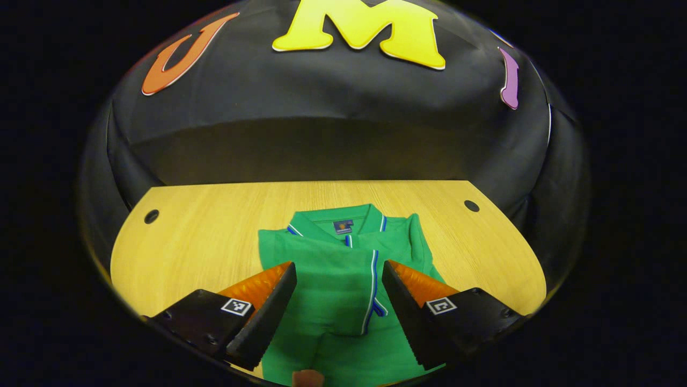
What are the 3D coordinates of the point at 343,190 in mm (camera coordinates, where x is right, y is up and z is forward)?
(2, 14, 373)

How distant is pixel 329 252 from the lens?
0.755 ft

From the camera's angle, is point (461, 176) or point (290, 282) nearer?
point (290, 282)

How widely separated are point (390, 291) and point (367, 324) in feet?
0.312

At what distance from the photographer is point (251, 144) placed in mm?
294

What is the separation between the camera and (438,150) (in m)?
0.361

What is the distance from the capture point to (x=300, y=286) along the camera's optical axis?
0.189 m

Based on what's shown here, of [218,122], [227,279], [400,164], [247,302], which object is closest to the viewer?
[247,302]

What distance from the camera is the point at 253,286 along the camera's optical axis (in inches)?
3.60

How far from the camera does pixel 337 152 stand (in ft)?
1.128

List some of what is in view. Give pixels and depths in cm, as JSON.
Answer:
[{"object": "green polo shirt", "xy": [333, 279], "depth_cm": 20.1}, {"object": "wooden table", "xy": [204, 241], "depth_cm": 21.8}]

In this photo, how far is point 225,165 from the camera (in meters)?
0.314

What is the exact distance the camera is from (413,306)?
74 millimetres

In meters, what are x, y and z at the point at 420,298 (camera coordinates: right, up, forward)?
(0.048, -0.071, 0.080)

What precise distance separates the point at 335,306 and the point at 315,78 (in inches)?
15.37

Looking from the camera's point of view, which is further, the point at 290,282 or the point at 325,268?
the point at 325,268

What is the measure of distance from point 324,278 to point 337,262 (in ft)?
0.101

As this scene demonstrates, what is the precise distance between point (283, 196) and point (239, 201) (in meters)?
0.100
